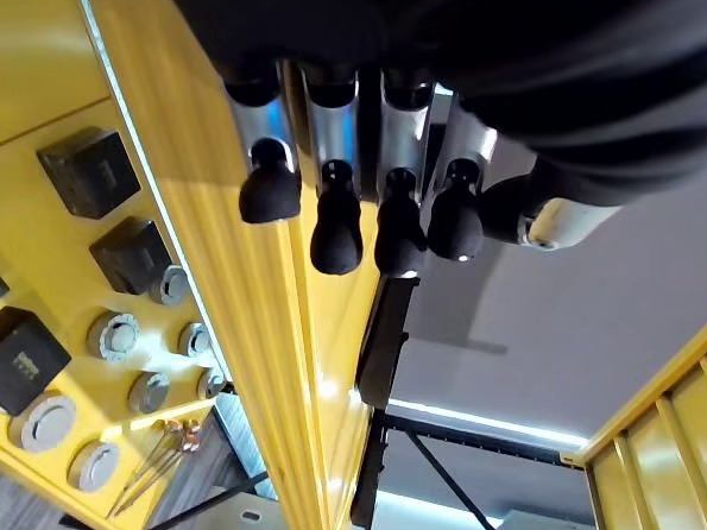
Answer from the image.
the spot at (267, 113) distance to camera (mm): 93
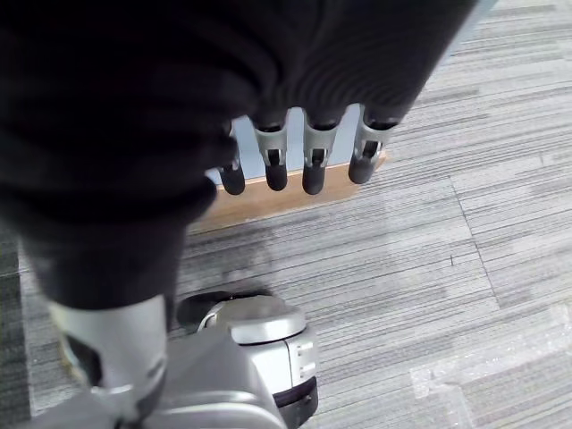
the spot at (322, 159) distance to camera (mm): 206
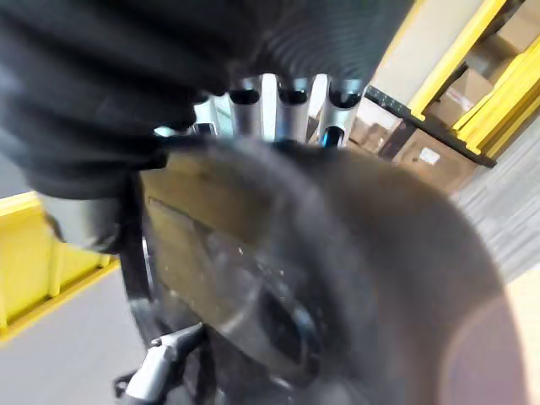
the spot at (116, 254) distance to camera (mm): 117
